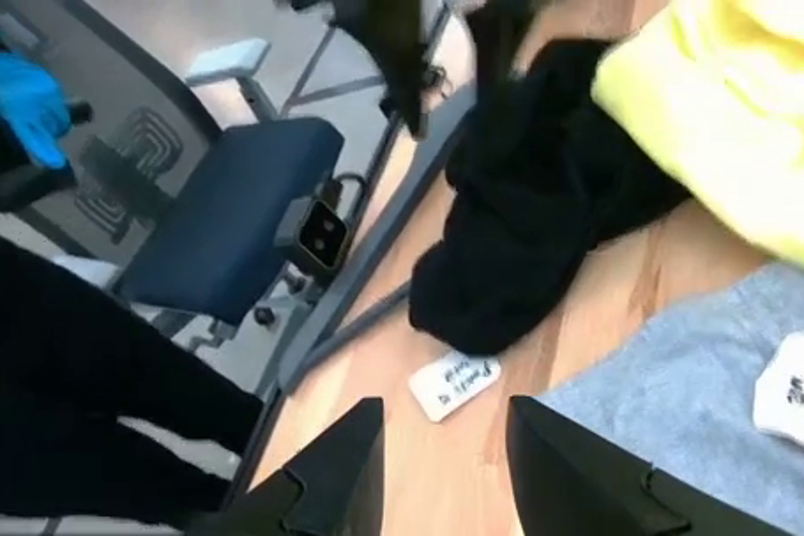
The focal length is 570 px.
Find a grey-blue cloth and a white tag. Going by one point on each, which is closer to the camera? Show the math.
Grey-blue cloth: at (661, 398), depth ≈ 26.0 cm
White tag: at (446, 382), depth ≈ 33.9 cm
Depths: 26.0 < 33.9
Closer: grey-blue cloth
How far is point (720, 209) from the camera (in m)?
0.280
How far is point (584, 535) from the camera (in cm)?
7.2
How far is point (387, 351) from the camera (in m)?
0.379
